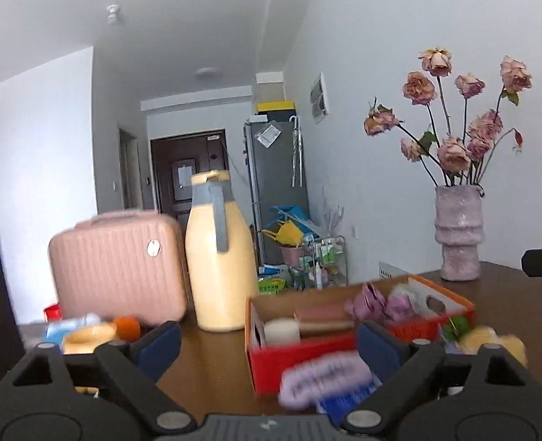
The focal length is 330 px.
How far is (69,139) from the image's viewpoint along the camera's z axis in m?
2.535

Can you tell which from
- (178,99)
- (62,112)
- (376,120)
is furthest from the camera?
(178,99)

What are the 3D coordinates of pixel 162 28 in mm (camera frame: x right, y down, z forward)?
(-1003, -1817, 2557)

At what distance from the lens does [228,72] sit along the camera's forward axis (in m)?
3.911

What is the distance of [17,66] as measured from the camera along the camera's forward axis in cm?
228.9

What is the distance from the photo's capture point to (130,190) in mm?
4027

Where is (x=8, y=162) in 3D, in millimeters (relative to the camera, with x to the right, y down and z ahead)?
(-2628, -646, 2445)

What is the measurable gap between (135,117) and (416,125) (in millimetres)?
3951

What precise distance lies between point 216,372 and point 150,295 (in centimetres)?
26.2

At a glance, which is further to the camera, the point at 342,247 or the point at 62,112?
the point at 62,112

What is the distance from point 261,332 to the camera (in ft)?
1.762

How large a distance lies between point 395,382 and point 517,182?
929mm

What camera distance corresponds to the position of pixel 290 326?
52.8 cm

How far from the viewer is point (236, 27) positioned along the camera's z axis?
9.078 ft

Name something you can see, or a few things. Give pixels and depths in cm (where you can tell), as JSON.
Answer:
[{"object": "yellow jug", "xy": [220, 258], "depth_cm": 60.8}, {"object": "orange-red cardboard box", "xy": [303, 359]}, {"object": "pink case", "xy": [120, 267], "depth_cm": 62.1}, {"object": "pink-brown sponge block", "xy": [323, 319], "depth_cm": 53.4}, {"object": "white roll", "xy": [282, 331], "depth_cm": 52.1}]

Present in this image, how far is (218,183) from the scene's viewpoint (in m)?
0.606

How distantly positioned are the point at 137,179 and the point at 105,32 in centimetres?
213.5

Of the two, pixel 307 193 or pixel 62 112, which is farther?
pixel 307 193
